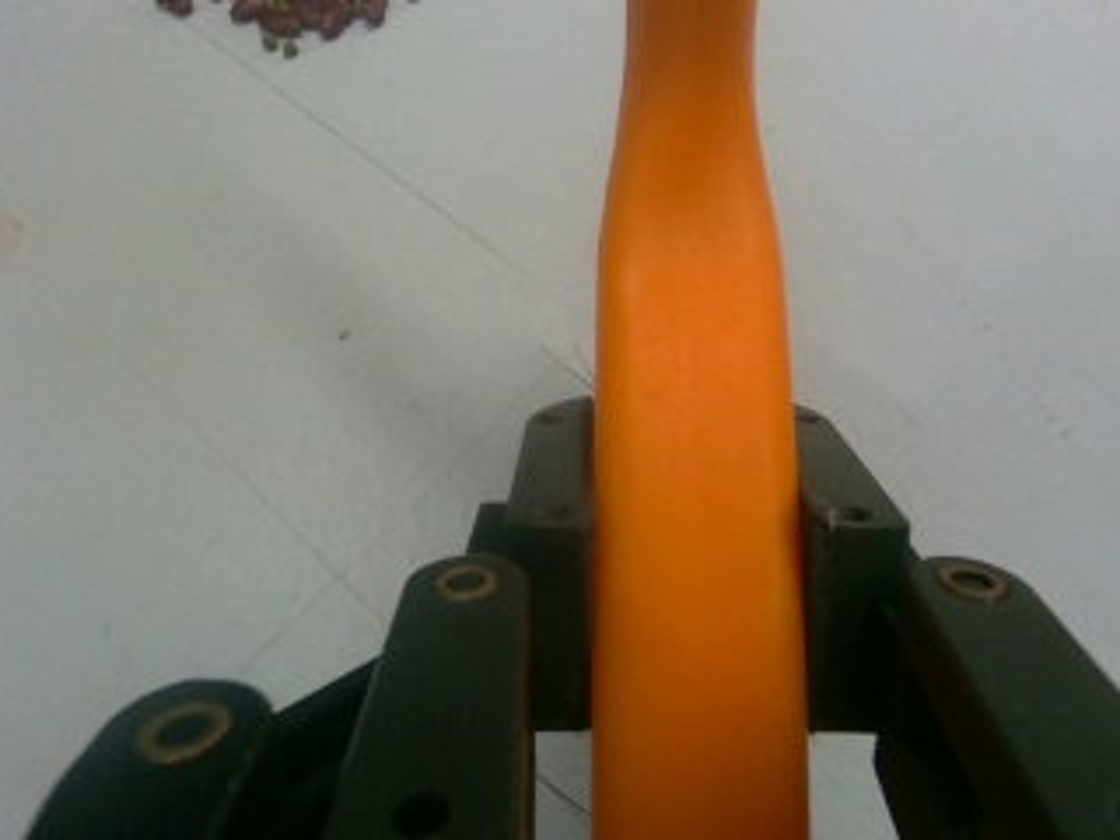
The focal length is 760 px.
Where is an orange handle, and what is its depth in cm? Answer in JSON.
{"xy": [701, 656], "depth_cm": 7.7}
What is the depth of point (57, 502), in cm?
19.1
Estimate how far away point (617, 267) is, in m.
0.093
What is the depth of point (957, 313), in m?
0.212
